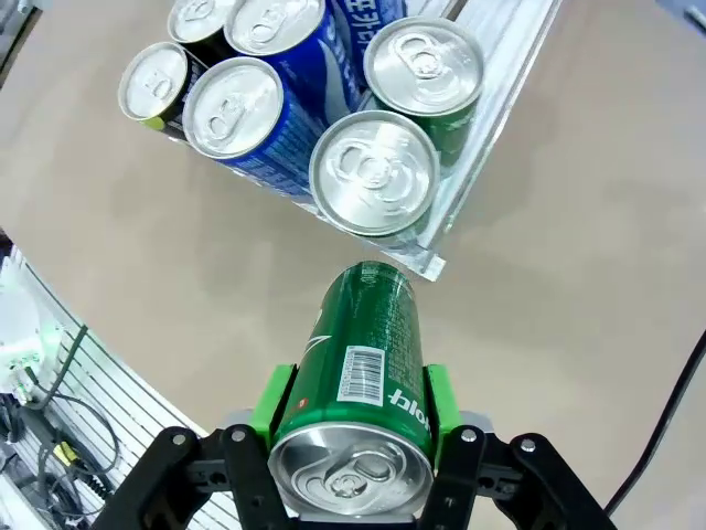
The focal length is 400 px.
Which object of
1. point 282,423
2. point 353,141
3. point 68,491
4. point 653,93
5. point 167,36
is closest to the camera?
point 282,423

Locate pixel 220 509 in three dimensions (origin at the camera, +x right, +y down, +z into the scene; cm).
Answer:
(-19.0, 33.7, 48.2)

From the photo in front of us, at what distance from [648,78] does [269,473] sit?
0.395 metres

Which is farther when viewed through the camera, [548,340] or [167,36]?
[167,36]

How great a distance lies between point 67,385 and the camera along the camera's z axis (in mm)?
528

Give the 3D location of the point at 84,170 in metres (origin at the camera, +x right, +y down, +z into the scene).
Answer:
(-0.292, -0.115, 0.354)

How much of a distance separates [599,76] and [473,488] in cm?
33.5

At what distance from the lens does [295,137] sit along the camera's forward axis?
0.602 feet

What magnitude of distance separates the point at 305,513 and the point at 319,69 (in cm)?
19.6

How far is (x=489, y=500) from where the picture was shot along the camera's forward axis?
287mm

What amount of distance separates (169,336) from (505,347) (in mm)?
289

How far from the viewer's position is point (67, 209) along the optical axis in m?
0.360

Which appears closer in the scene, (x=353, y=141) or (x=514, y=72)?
(x=353, y=141)

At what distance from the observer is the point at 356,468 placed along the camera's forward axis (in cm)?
9.5

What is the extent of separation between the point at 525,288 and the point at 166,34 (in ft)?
1.391

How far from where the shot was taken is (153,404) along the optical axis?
492 mm

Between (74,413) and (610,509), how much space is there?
0.756m

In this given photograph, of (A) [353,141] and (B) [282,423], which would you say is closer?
(B) [282,423]

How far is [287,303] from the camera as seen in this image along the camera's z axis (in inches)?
12.34

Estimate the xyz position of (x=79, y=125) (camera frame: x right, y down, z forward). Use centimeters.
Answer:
(-31.2, -17.2, 35.6)

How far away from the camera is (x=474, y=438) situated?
0.097 m

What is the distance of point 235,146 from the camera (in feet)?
0.548

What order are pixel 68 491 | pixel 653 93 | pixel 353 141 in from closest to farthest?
1. pixel 353 141
2. pixel 653 93
3. pixel 68 491
